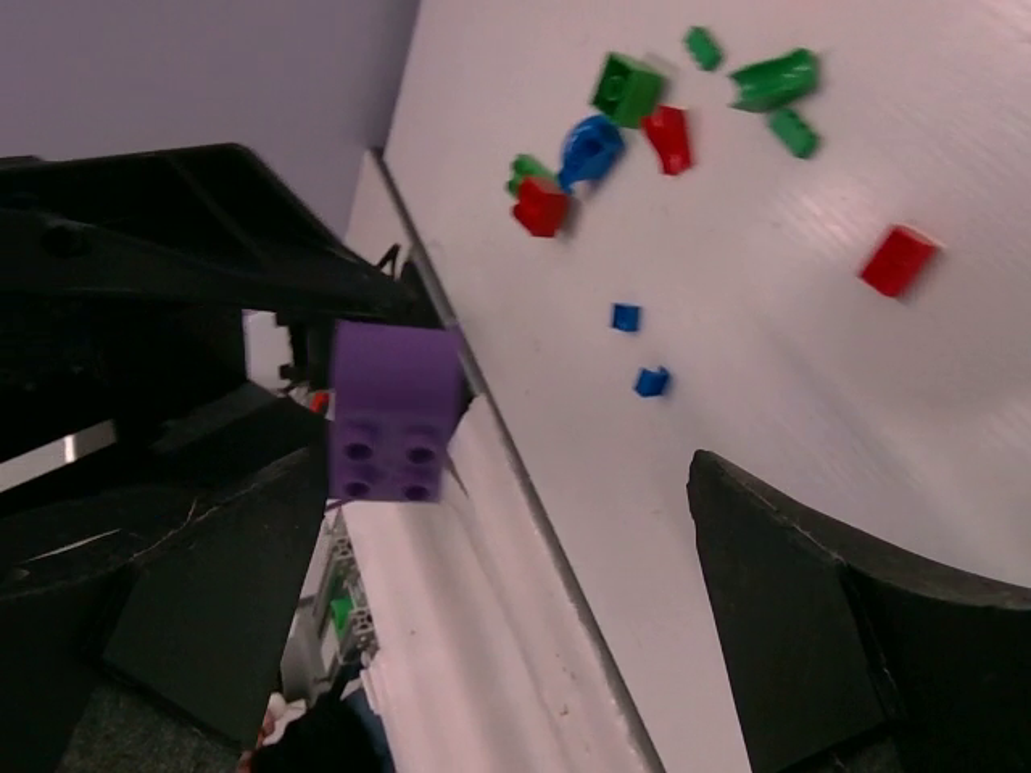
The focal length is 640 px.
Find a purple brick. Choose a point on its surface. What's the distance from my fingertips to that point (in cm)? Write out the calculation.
Where the fingertips would meet: at (505, 461), depth ~ 14.9 cm
Purple brick: at (395, 374), depth ~ 15.9 cm
Ahead = object depth - fingertip depth = 15.9 - 14.9 = 1.0 cm
Right of the fingertips ~ -2.8 cm
Down from the fingertips ~ -2.1 cm
Total distance = sqrt(ahead**2 + right**2 + down**2) = sqrt(1.0**2 + (-2.8)**2 + (-2.1)**2) = 3.6 cm
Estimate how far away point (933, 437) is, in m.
0.246
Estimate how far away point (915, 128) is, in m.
0.243
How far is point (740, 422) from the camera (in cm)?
32.6
